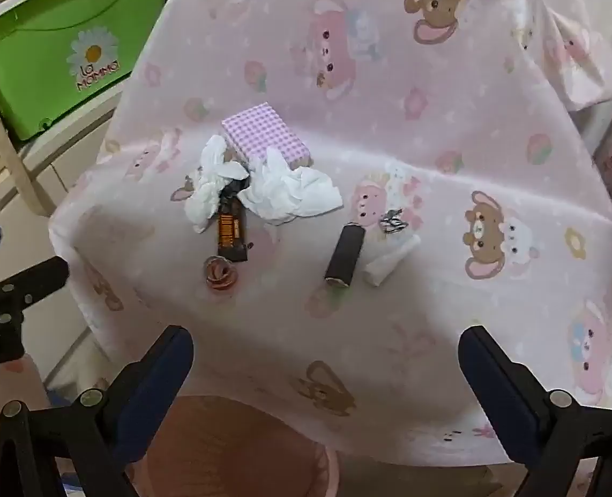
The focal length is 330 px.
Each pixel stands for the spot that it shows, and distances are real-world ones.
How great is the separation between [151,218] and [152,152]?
0.121m

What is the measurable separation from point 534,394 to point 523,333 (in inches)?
5.50

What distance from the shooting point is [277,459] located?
0.484 metres

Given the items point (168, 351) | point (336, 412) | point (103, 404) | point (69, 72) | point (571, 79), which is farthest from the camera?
point (69, 72)

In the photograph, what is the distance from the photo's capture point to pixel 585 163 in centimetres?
19.9

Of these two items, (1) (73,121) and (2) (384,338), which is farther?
(1) (73,121)

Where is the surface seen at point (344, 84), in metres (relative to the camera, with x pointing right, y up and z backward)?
(0.031, 0.140, -0.255)

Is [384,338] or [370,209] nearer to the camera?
[384,338]

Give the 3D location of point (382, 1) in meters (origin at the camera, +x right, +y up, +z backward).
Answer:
(0.055, 0.185, -0.191)

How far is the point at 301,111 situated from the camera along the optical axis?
0.289m

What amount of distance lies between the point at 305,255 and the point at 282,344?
70mm

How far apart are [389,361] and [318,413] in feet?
0.187

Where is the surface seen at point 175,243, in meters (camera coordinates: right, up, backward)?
(-0.107, 0.003, -0.256)

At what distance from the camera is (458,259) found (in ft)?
0.725

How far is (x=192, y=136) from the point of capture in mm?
341

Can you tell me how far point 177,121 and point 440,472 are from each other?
65.8 cm

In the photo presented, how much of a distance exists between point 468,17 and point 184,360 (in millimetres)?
271

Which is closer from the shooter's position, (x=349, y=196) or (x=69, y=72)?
(x=349, y=196)

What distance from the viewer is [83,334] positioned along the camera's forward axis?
622mm

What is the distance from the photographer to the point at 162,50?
264 mm

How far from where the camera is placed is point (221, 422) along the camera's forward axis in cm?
46.7

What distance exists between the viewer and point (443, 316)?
0.194 m

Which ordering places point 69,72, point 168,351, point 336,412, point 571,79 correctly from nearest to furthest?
1. point 168,351
2. point 336,412
3. point 571,79
4. point 69,72
